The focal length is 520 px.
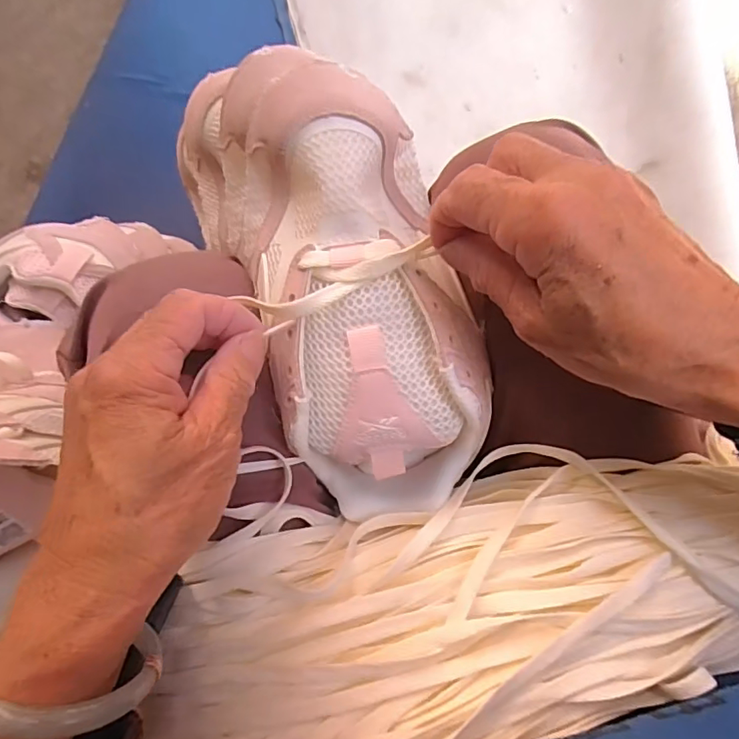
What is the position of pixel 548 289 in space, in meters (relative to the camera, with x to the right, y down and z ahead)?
(0.061, -0.027, 0.179)

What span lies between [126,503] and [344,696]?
14.4 centimetres

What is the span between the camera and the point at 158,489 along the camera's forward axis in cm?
17.3

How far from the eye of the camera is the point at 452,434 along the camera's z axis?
0.25 metres

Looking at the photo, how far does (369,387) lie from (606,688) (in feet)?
0.56

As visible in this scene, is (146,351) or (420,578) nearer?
(146,351)

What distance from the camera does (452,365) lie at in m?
0.23

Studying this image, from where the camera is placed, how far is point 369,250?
0.773 feet

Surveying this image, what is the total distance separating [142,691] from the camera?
0.18 meters

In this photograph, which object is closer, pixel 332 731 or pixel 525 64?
pixel 332 731

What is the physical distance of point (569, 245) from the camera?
16.9 centimetres

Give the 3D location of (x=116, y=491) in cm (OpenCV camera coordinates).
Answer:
(-8.2, 3.9, 16.9)

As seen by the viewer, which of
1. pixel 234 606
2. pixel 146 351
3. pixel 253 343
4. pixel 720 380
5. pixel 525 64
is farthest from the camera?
pixel 525 64

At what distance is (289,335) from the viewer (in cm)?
24.2

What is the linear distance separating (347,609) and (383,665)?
30 millimetres

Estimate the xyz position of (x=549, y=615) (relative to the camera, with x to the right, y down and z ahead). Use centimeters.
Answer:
(8.2, 11.2, 23.8)

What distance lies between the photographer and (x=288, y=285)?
0.24m

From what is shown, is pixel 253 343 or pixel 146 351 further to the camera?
pixel 253 343

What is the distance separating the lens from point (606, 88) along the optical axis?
0.69m

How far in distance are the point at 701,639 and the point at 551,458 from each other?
98 millimetres

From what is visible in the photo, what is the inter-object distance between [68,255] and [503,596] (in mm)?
359

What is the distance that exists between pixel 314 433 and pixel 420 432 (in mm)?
51

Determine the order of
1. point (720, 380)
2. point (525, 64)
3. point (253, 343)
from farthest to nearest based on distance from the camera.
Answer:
point (525, 64), point (253, 343), point (720, 380)
